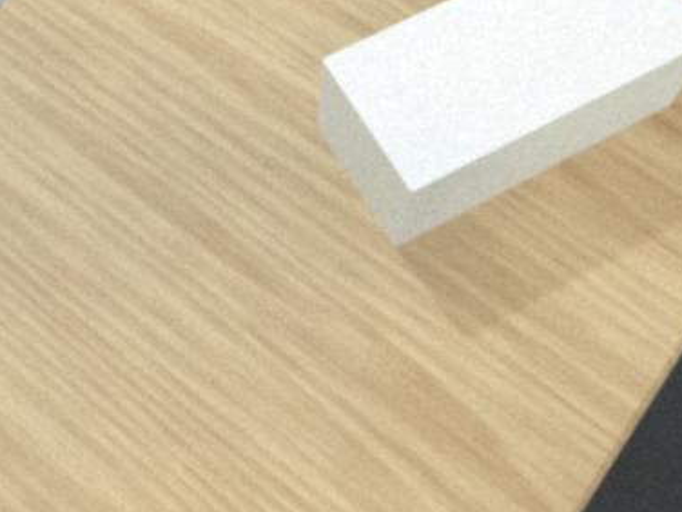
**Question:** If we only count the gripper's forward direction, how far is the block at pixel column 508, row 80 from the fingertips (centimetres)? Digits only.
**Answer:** 13.6

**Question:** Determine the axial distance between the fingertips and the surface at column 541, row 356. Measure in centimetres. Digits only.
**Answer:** 11.9

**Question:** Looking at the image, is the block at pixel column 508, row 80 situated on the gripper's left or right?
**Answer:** right

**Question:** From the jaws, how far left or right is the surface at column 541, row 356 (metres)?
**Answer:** right: 0.064

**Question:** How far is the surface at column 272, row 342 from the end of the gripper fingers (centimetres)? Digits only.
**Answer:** 13.0

